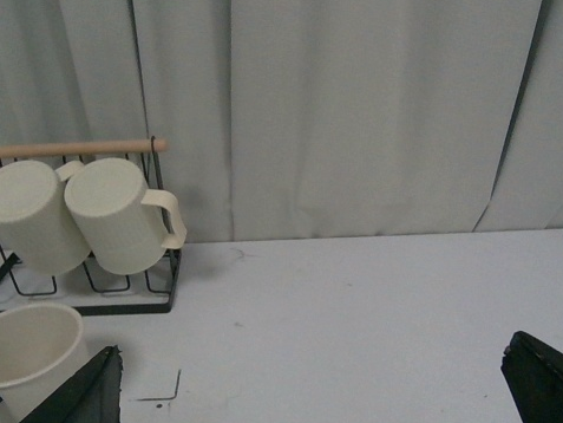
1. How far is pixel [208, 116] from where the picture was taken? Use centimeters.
Roughly 54 cm from the viewpoint.
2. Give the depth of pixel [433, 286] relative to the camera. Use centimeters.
That's 56 cm.
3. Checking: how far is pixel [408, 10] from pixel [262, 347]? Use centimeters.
About 37 cm apart.
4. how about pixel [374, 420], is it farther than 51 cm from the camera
No.
